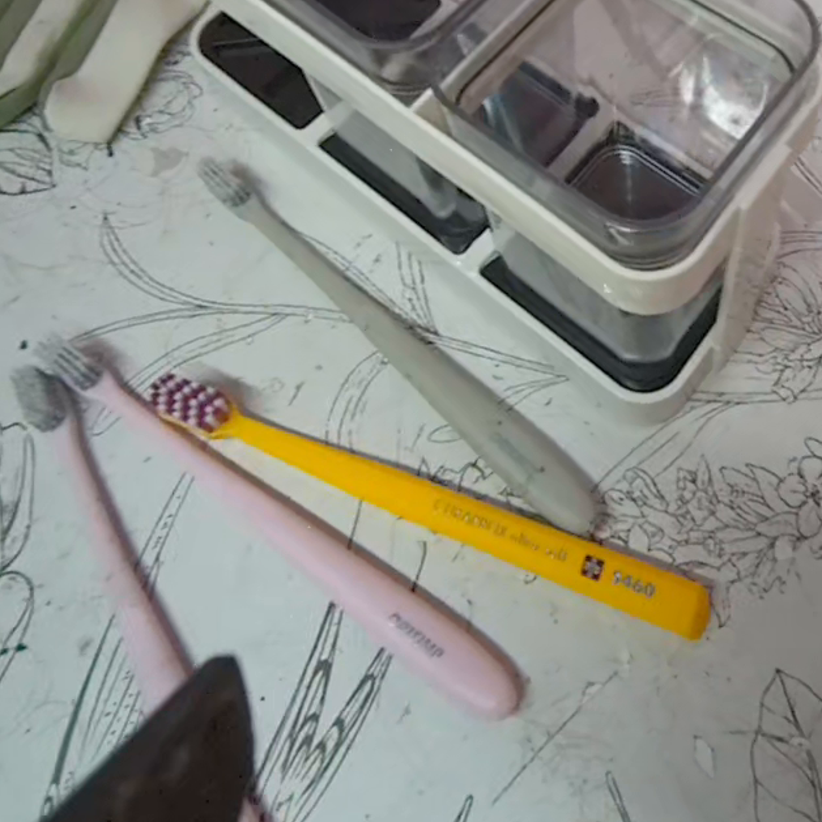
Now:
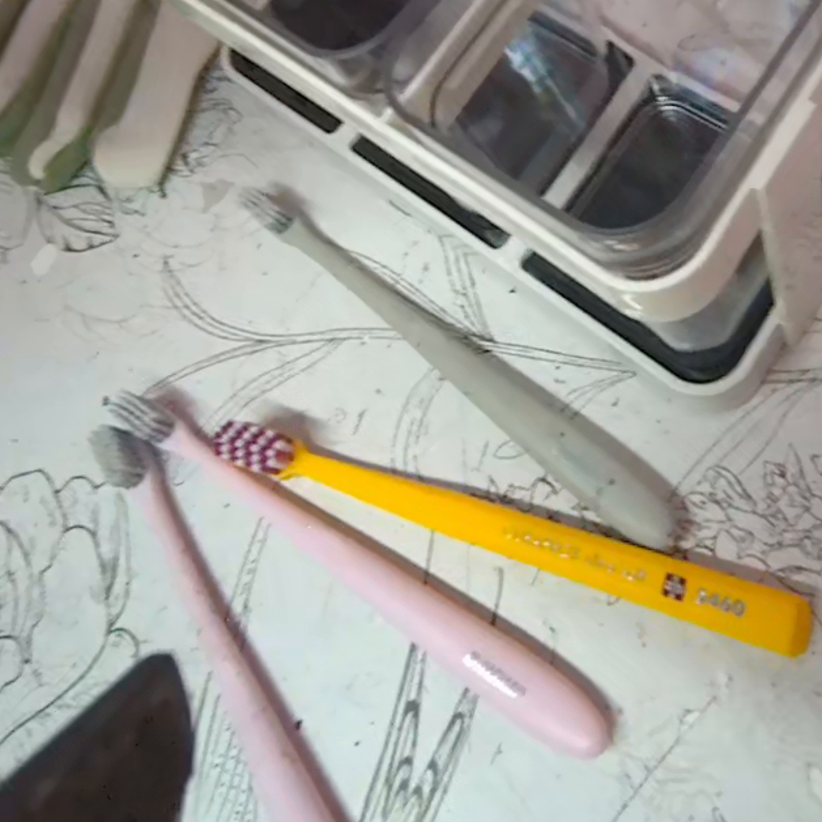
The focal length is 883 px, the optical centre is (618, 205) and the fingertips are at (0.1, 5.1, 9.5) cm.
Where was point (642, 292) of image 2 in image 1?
[639, 280]
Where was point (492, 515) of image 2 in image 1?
[424, 490]
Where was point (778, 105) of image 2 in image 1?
[762, 145]
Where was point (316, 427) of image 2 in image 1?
[251, 394]
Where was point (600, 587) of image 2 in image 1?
[521, 564]
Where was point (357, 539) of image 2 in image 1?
[283, 502]
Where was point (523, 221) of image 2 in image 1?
[530, 206]
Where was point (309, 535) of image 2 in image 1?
[234, 494]
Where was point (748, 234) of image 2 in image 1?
[723, 250]
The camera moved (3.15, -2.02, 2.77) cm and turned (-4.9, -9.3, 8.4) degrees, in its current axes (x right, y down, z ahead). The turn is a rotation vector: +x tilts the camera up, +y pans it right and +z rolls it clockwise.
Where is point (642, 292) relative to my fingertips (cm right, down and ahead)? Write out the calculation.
Match in image 1: (639, 280)
Lens distortion: small
Corrected for the turn = (639, 280) rotated by (4.9, 9.3, -8.4) degrees = (789, 191)
Shift in x = 789 − 642 = 147 px
Pixels from centre = 789 − 618 = 171 px
Depth = (focal length × move right − pixels from centre × move ahead) ÷ shift = (883 × 3.15 − 171 × 2.77) ÷ 147 = (2781.45 − 473.67) ÷ 147 = 2307.78 ÷ 147 = 15.7 cm
Right of the camera = (x − centre x) × depth ÷ focal length = (642 − 618) × 15.7 ÷ 883 = 0.4 cm
Down from the camera = (y − centre y) × depth ÷ focal length = (292 − 205) × 15.7 ÷ 883 = 1.5 cm
Offset = (right, down, depth) − fingertips = (0.4, 1.5, 15.7) − (0.1, 5.1, 9.5) = (0.3, -3.6, 6.2) cm
Between the fingers? no
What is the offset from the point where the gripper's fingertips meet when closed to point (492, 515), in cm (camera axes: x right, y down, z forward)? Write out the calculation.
Match in image 1: (424, 490)
Lens distortion: small
Corrected for the turn = (424, 490) rotated by (4.9, 9.3, -8.4) degrees = (609, 418)
Shift in x = 609 − 492 = 117 px
Pixels from centre = 609 − 618 = -9 px
Depth = (focal length × move right − pixels from centre × move ahead) ÷ shift = (883 × 3.15 − (-9) × 2.77) ÷ 117 = (2781.45 − (-24.93)) ÷ 117 = 2806.38 ÷ 117 = 24.0 cm
Right of the camera ≈ -3.4 cm
Down from the camera ≈ 7.8 cm
Offset = (right, down, depth) − fingertips = (-3.4, 7.8, 24.0) − (0.1, 5.1, 9.5) = (-3.5, 2.7, 14.5) cm
Between the fingers? no
